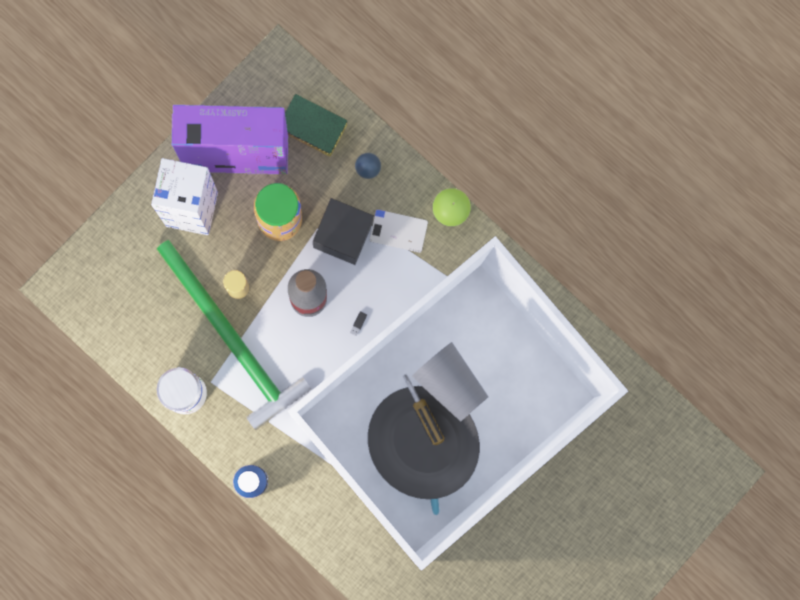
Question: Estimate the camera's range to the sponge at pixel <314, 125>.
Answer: 2.44 metres

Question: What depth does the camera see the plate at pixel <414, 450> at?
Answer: 2.32 metres

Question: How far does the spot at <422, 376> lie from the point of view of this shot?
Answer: 2.22 metres

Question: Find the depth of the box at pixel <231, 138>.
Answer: 2.24 metres

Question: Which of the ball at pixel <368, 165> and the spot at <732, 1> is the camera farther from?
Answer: The spot at <732, 1>

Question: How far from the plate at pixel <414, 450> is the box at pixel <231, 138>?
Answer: 0.55 metres

